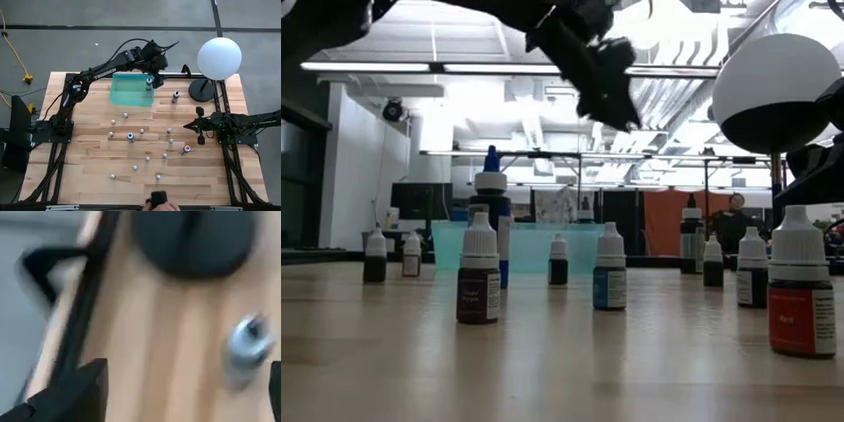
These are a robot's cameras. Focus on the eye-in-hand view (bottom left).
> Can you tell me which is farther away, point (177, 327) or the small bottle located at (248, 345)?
That's point (177, 327).
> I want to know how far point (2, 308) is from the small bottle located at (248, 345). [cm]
About 130.6 cm apart.
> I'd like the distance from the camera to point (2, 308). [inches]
I'd say 55.1 in.
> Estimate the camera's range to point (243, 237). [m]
It's 0.369 m away.
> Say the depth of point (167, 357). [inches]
The depth is 13.8 in.
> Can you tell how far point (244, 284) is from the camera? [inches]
About 14.7 in.
